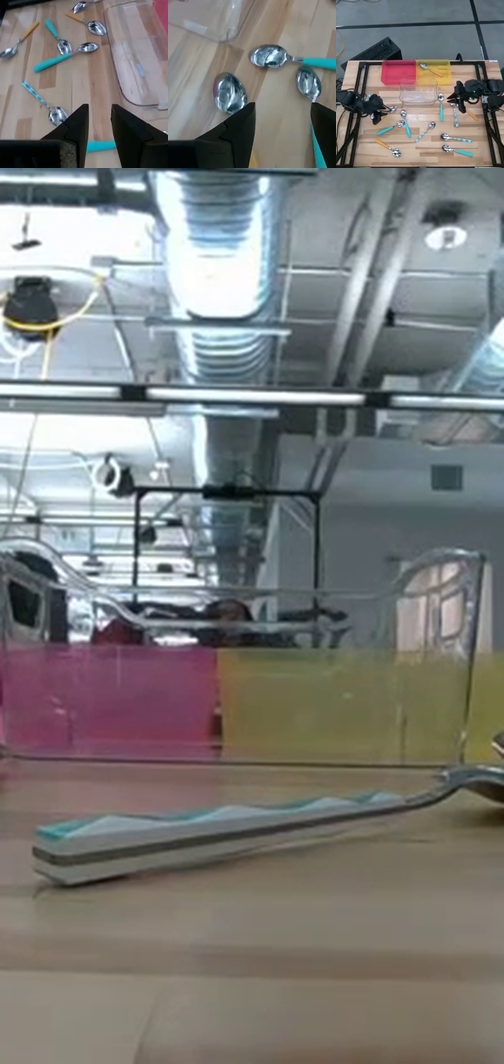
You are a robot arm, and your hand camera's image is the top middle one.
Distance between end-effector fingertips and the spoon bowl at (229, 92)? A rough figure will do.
12 centimeters away.

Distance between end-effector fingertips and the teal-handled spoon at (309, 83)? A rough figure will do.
14 centimeters away.

